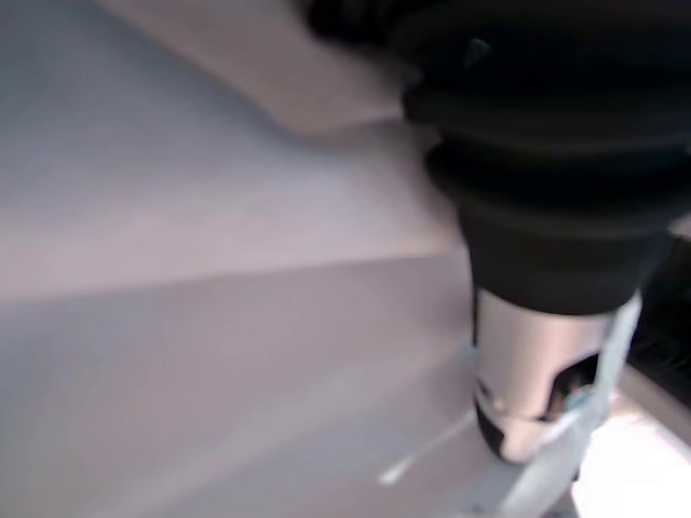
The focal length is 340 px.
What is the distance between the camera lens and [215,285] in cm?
9.9

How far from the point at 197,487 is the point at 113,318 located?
62 millimetres

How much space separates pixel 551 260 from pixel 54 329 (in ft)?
0.376

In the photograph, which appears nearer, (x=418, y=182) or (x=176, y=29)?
(x=176, y=29)

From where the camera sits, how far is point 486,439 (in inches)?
4.46

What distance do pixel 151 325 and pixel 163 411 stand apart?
0.029 metres

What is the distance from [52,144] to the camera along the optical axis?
7.0 centimetres

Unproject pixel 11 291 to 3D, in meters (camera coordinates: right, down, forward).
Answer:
(-0.081, 0.003, 0.080)

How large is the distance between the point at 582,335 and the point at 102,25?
12.1cm

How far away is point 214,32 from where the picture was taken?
2.91 inches

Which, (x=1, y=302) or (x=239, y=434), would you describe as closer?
(x=1, y=302)

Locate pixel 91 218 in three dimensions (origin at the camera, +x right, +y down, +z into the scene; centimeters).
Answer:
(-5.9, -1.4, 7.7)

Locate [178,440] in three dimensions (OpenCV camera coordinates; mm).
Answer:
(-54, 50, 105)

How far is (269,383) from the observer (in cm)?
11.1

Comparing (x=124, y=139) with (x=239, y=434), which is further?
(x=239, y=434)

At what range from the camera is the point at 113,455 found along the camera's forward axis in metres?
0.096

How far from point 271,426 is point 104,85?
0.104 metres

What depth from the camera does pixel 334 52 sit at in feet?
0.234

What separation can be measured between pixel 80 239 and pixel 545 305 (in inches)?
4.08

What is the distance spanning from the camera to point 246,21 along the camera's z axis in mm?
71

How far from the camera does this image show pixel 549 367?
80 mm
